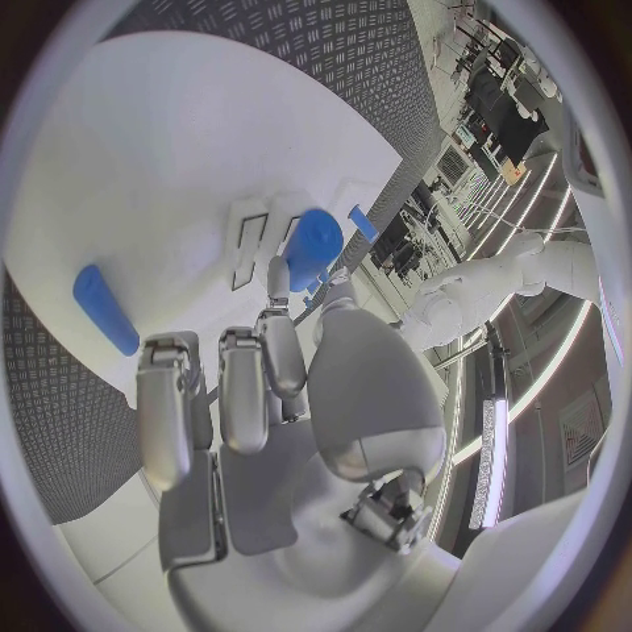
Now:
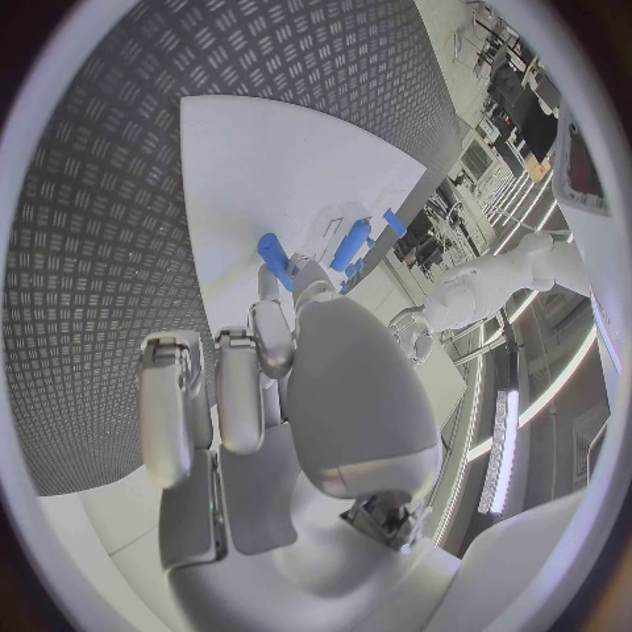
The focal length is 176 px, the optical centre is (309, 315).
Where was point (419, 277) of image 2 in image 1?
[398, 283]
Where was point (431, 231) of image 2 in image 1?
[407, 236]
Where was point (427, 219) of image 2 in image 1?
[403, 224]
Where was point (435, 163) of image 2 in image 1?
[413, 156]
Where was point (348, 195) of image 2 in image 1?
[281, 179]
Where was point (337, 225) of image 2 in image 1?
[263, 226]
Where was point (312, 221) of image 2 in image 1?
[221, 223]
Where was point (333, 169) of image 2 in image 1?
[237, 131]
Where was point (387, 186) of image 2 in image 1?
[351, 172]
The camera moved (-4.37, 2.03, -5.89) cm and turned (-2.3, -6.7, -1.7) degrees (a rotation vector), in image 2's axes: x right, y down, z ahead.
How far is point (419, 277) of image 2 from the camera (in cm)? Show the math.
Same point in image 1: (398, 283)
Lens distortion: too large to triangulate
Depth ≈ 213.3 cm
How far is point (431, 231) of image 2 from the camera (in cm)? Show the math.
Same point in image 1: (407, 236)
Lens distortion: too large to triangulate
Depth ≈ 150.2 cm
